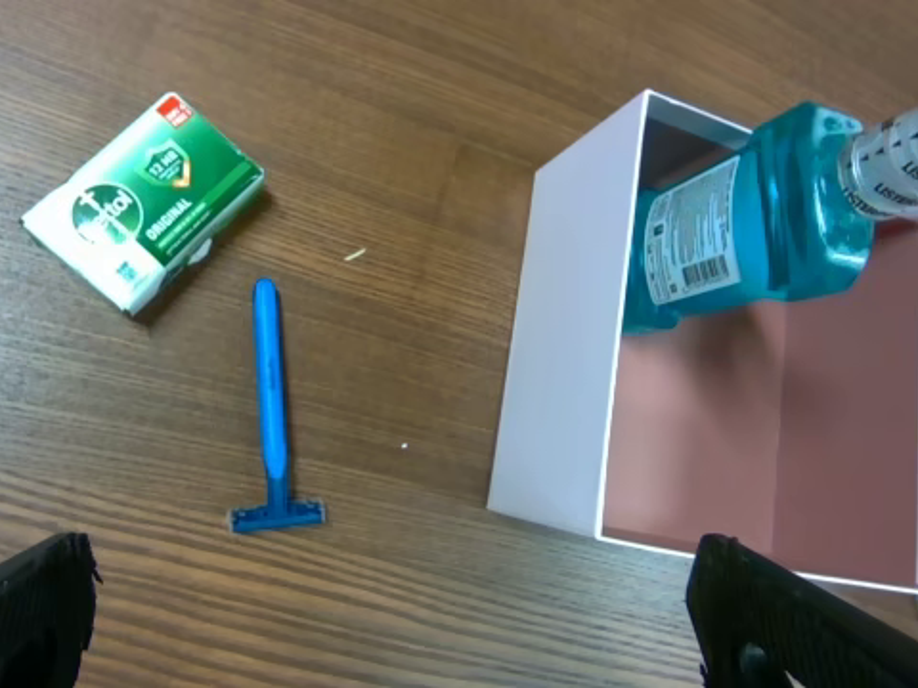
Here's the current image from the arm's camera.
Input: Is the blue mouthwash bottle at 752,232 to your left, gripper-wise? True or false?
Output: False.
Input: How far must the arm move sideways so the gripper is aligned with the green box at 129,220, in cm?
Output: Best guess: 11.0 cm to the left.
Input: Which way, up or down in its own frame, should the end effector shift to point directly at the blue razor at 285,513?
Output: You'd move down.
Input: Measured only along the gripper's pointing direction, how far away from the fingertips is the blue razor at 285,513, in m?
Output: Approx. 0.145 m.
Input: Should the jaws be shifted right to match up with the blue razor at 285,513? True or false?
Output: False.
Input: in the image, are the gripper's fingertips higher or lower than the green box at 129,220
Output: The gripper's fingertips are lower in the image.
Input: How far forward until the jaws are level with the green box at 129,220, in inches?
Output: 7.2 in more.
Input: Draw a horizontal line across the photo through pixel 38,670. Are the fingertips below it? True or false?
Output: False.
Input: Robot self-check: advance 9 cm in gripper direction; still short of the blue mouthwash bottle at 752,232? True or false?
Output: True.
